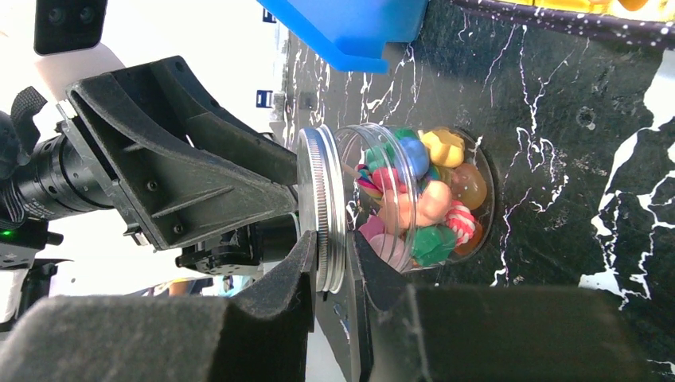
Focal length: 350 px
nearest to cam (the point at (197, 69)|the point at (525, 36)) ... the point at (525, 36)
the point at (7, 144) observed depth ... 20 cm
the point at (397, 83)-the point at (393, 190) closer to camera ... the point at (393, 190)
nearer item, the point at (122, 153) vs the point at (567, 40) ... the point at (567, 40)
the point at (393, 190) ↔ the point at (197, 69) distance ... 55 cm
